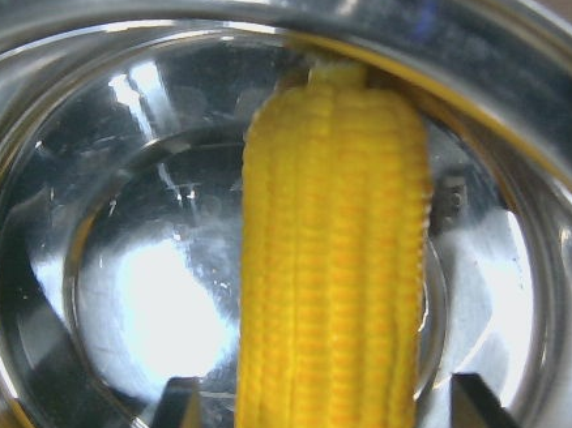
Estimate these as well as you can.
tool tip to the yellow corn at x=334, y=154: 0.07 metres
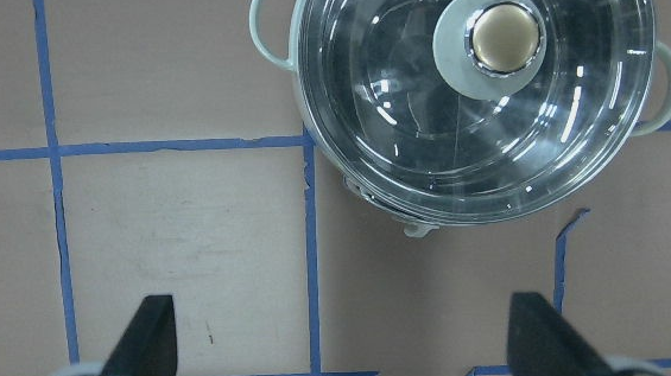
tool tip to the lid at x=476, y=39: 0.21 metres
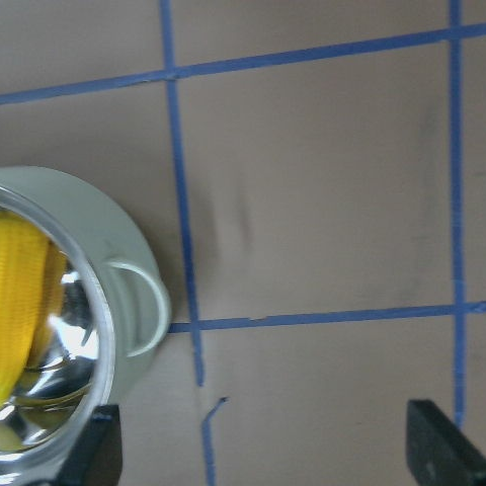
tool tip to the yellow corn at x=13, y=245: 0.28 metres
